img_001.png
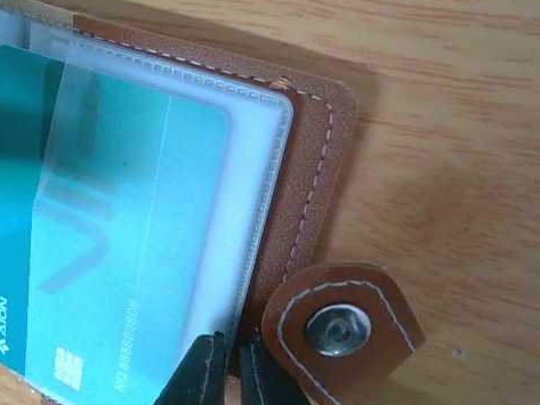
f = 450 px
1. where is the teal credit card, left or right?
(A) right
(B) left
B
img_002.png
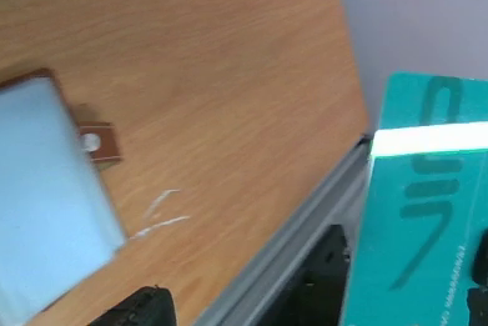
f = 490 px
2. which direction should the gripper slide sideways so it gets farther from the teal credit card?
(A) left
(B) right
A
